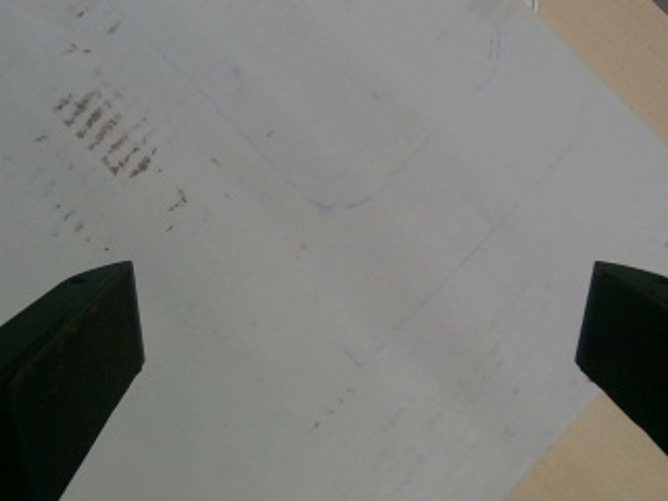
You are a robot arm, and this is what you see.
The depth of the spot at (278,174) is 0.293 m.
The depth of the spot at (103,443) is 0.272 m.
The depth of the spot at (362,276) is 0.293 m.
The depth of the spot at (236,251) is 0.287 m.
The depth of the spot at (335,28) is 0.303 m.
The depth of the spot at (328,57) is 0.302 m.
